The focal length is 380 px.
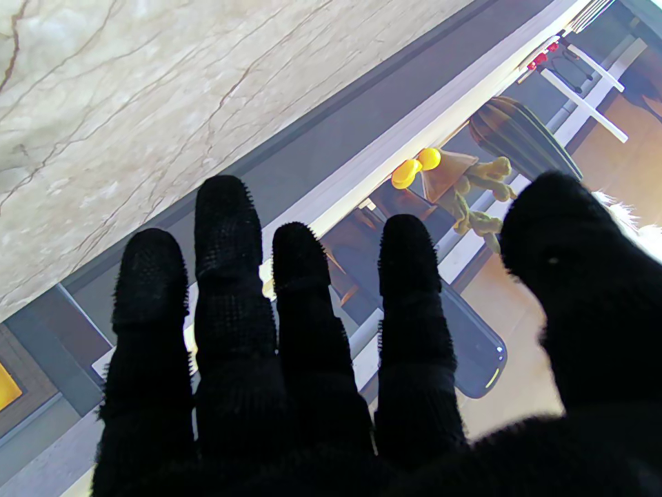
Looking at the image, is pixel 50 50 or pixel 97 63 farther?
pixel 97 63

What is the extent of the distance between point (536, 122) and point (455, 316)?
0.368 m

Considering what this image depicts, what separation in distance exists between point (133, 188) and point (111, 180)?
0.038 metres

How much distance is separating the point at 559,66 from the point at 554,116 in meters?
0.124

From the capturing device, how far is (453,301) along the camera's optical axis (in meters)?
0.455

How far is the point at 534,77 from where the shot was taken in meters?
0.646

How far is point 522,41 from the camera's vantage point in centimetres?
65.7

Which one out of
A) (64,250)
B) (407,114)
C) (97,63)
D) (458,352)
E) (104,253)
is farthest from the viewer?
(407,114)

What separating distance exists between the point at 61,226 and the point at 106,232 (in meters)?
0.073

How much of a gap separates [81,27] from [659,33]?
104.7 centimetres

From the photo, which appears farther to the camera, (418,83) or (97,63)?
(418,83)

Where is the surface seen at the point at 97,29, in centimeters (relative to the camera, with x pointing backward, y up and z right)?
(-15.0, 9.0, -9.6)

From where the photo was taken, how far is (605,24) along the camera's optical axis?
0.756 meters

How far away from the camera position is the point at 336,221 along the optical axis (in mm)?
453

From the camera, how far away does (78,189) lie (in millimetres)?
240

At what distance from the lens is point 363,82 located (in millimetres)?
535

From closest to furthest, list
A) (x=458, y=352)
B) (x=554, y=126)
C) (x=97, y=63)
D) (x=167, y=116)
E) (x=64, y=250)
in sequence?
1. (x=97, y=63)
2. (x=167, y=116)
3. (x=64, y=250)
4. (x=458, y=352)
5. (x=554, y=126)

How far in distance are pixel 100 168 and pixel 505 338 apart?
45.2 centimetres

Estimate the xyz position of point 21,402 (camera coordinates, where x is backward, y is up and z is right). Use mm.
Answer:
(-314, -134, -270)

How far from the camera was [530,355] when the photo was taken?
0.464 meters

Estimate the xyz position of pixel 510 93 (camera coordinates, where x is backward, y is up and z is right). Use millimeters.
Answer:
(-617, 250, 289)

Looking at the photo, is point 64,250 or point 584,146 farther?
point 584,146

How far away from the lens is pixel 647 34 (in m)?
0.786
